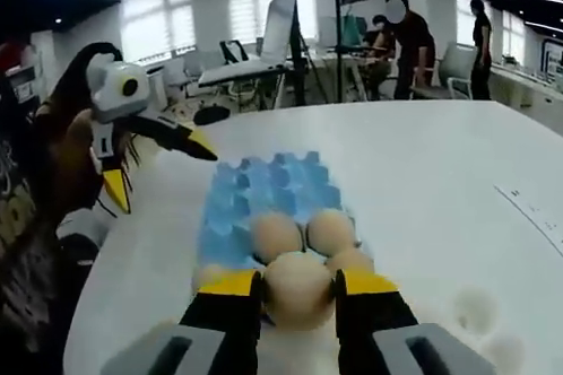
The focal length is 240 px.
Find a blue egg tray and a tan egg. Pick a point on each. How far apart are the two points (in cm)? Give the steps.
Blue egg tray: at (295, 185), depth ≈ 25.3 cm
Tan egg: at (300, 298), depth ≈ 9.0 cm
Difference across the image ≈ 3.1 cm
Depth difference = 25.3 - 9.0 = 16.3 cm
Total distance = sqrt(difference across the image^2 + depth difference^2) = sqrt(3.1^2 + 16.3^2) = 16.6 cm
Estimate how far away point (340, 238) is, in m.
0.174
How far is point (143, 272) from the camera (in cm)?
18.8
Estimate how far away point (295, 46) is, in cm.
75.5
